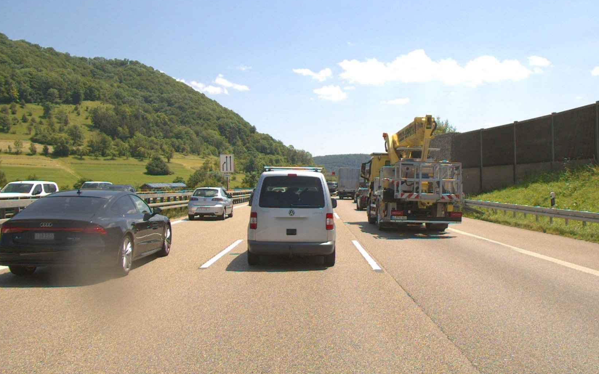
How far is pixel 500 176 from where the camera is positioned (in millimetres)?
42528

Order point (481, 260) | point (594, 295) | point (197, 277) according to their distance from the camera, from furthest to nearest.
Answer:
1. point (481, 260)
2. point (197, 277)
3. point (594, 295)

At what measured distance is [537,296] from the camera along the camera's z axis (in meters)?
8.23

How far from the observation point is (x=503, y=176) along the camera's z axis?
42143 mm

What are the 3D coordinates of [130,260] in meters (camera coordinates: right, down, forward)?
(-2.99, 1.25, 10.49)

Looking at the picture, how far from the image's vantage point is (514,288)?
8.92 meters

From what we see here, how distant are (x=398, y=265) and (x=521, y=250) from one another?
4535 mm

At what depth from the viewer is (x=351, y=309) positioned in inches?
291

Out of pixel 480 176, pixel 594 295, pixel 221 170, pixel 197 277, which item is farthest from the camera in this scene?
pixel 221 170

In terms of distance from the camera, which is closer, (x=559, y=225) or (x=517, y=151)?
(x=559, y=225)

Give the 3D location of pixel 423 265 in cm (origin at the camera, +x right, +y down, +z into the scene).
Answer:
(244, 148, 1148)

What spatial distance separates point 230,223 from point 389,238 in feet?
28.5

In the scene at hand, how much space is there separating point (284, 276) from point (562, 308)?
4538mm

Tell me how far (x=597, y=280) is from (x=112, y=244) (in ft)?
26.2

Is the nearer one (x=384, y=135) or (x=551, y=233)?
(x=551, y=233)

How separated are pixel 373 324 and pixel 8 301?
15.8 feet

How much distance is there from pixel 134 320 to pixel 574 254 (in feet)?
35.5

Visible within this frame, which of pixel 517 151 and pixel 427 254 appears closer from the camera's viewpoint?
pixel 427 254

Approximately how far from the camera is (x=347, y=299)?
8.10 metres

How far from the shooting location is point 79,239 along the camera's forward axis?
346 inches

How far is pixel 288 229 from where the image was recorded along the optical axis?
1077cm

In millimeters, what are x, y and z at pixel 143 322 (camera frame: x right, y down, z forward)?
(-1763, 1464, 6708)

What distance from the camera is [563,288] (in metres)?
8.83
